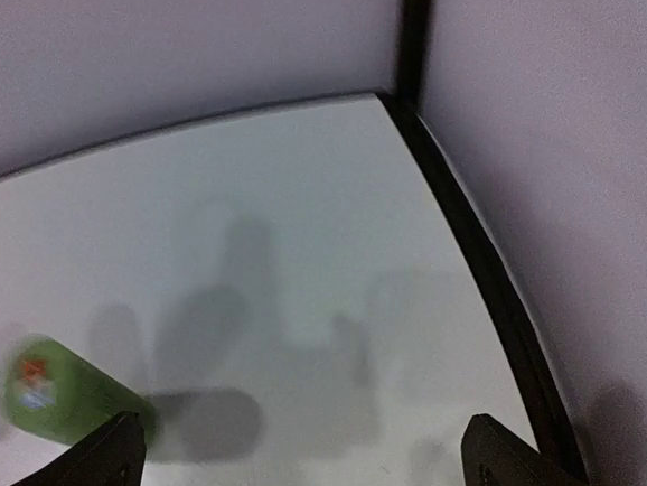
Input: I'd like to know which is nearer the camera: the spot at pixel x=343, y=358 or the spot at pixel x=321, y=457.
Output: The spot at pixel x=321, y=457
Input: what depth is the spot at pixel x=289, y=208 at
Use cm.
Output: 32.1cm
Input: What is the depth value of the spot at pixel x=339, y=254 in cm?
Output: 29.2cm
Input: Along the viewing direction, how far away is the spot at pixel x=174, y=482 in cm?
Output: 19.3cm
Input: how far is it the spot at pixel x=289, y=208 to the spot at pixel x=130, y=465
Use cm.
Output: 25.7cm
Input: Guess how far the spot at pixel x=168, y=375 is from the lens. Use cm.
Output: 23.6cm
